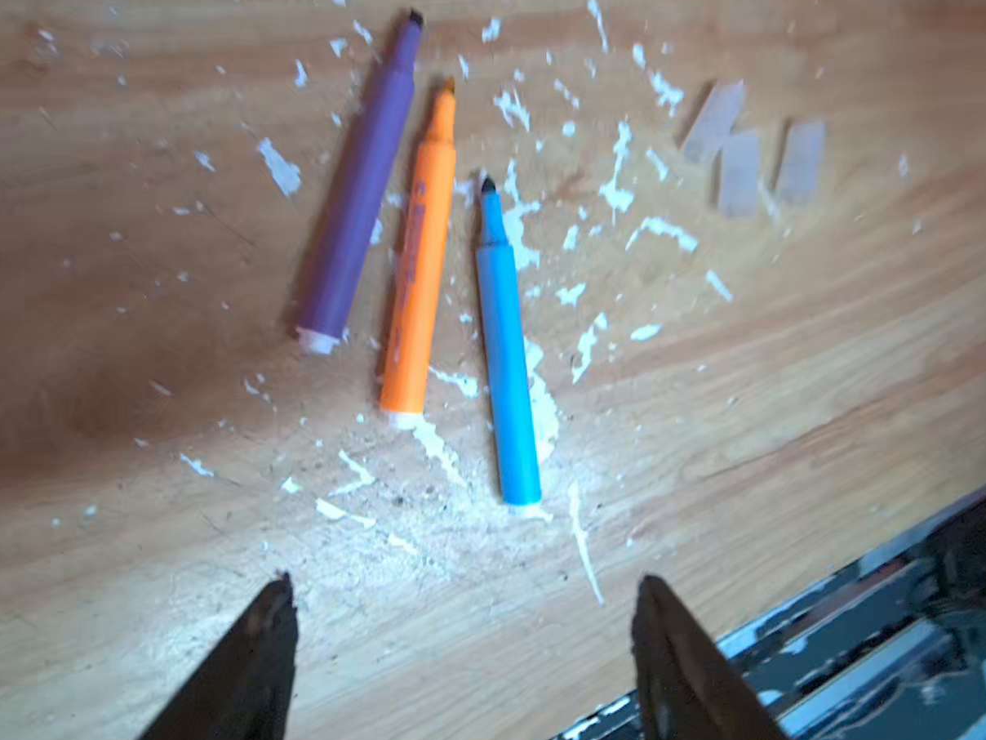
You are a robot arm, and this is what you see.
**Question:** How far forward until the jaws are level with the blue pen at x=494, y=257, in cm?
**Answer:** 13.5 centimeters or so.

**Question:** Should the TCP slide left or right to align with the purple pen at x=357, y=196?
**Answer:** That's left.

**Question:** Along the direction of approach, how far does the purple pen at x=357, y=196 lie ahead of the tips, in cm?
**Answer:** Close to 12.8 centimeters.

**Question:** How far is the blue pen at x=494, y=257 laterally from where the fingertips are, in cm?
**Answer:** 1.7 centimeters right or so.

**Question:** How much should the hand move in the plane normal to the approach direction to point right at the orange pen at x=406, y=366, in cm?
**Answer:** The sideways and vertical offset from the gripper's axis to the orange pen at x=406, y=366 is 1.5 centimeters left and 2.2 centimeters down.

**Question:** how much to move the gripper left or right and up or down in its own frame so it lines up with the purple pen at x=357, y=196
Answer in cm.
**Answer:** The in-plane displacement from the gripper axis to the purple pen at x=357, y=196 amounts to 3.2 centimeters left and 3.0 centimeters up.

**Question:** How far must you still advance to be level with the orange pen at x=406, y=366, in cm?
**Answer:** Roughly 10.5 centimeters.

